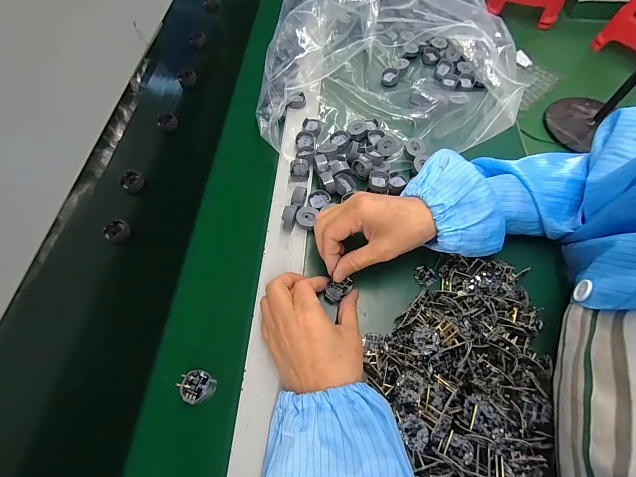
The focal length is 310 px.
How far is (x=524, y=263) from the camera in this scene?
0.360m

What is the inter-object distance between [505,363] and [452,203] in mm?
156

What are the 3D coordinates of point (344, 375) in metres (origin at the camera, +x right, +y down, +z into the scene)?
(0.021, 0.110, 0.249)

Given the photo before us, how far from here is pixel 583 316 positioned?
0.262m

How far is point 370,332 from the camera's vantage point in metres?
0.321

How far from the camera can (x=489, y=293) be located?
32.7 cm

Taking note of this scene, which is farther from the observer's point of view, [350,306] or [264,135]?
[264,135]

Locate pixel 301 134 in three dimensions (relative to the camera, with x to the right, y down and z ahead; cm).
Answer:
(-2.3, -14.7, 43.9)

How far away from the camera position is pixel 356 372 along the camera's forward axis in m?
0.258

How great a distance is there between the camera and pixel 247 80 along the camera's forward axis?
137.9cm

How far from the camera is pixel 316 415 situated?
228 mm

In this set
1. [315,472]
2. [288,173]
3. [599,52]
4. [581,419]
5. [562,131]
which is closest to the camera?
[315,472]

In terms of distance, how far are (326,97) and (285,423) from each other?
0.439 meters

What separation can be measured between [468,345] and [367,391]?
0.101 metres

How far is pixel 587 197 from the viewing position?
0.975 ft

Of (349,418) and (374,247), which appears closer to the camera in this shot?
(349,418)

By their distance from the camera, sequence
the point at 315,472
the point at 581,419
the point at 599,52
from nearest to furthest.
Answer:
1. the point at 315,472
2. the point at 581,419
3. the point at 599,52

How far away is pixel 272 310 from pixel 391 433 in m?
0.140

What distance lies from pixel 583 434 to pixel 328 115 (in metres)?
0.441

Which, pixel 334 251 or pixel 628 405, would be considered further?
pixel 334 251

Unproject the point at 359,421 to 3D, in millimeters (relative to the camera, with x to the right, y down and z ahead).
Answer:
(30, 131, 222)

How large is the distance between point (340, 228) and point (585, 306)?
0.717 ft

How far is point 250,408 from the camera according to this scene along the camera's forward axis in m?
0.290
